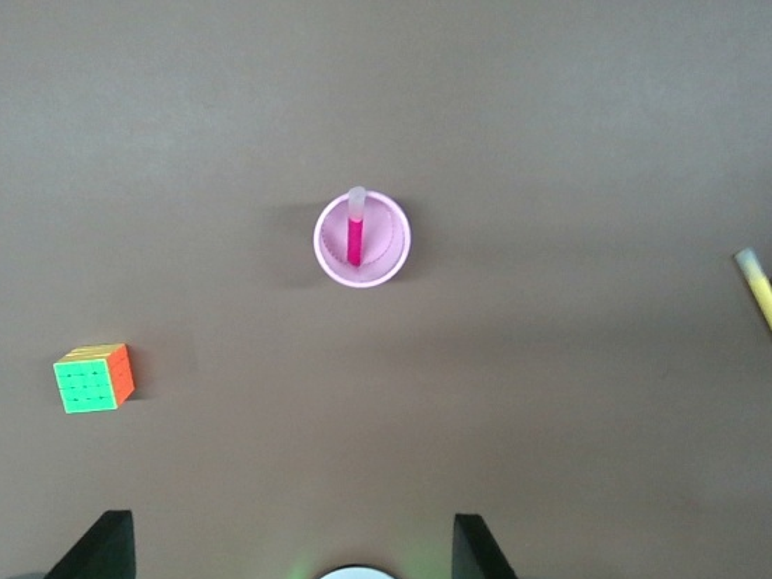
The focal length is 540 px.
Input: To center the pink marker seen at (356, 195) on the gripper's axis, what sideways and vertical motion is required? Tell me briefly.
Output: You'd move 3.5 cm to the right and 16.4 cm up.
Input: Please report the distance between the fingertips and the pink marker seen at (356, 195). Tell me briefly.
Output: 37.6 cm, roughly.
